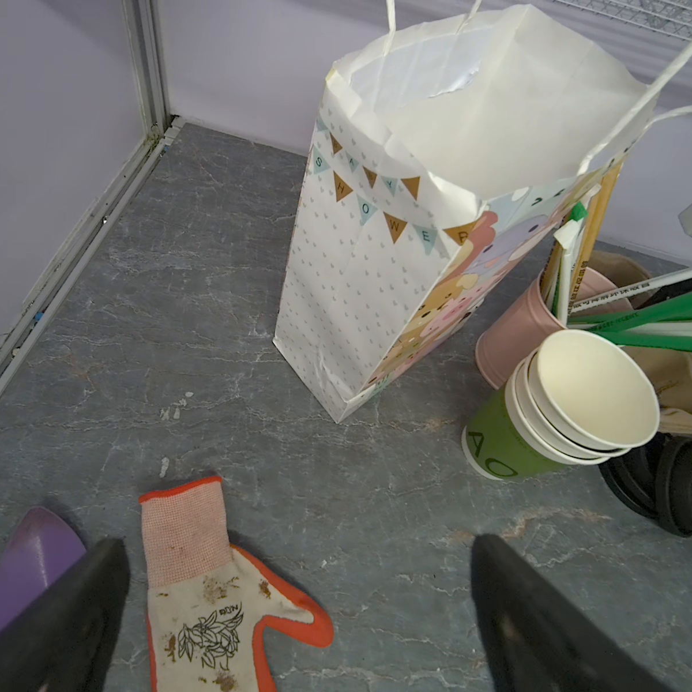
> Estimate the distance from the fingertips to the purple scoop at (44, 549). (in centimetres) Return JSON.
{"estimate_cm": 29.7}
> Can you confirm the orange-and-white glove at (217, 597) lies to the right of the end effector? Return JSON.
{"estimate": false}
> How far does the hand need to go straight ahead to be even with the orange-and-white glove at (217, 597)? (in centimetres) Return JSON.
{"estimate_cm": 11.9}
